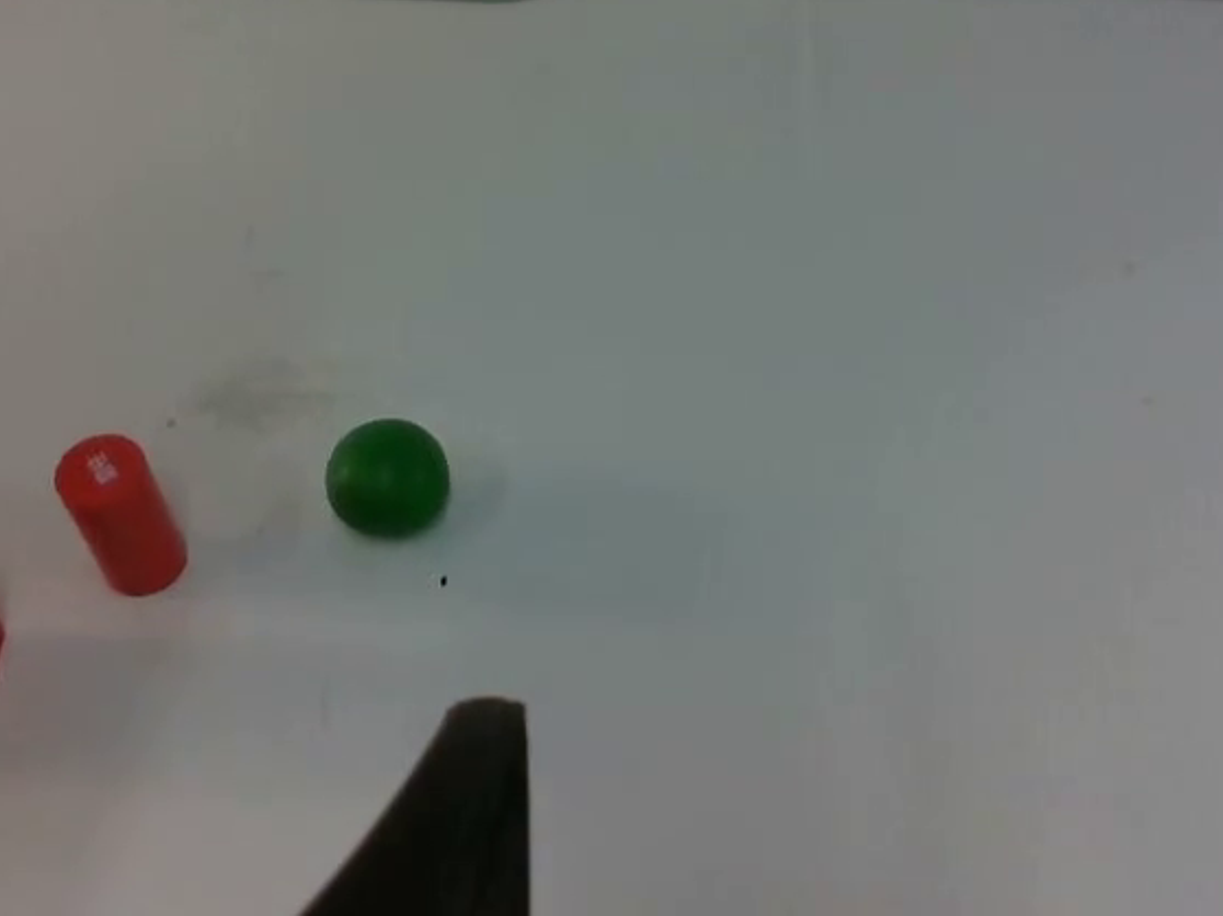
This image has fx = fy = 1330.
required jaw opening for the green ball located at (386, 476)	1.7 inches
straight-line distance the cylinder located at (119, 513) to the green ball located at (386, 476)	3.5 inches
